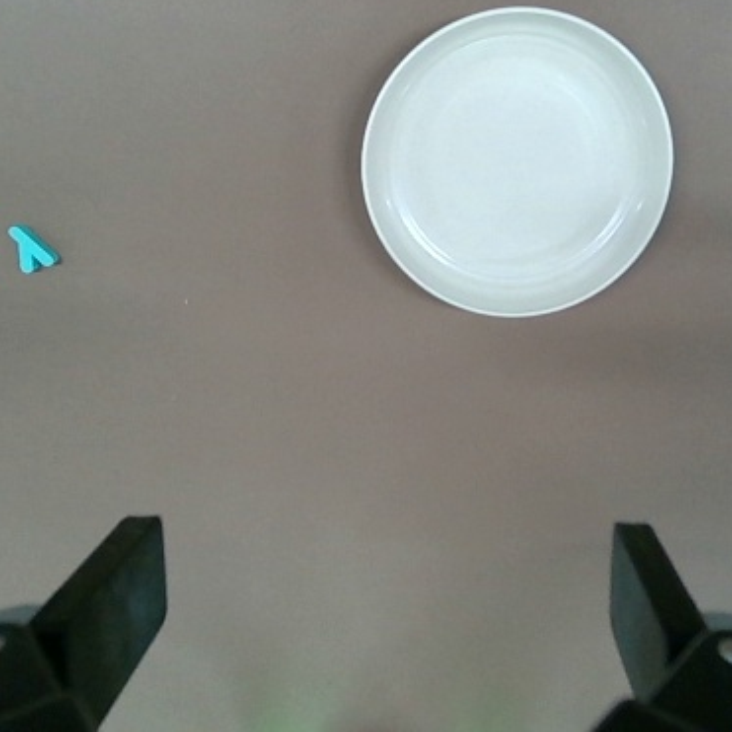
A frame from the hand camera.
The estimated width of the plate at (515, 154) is 19.7 centimeters.
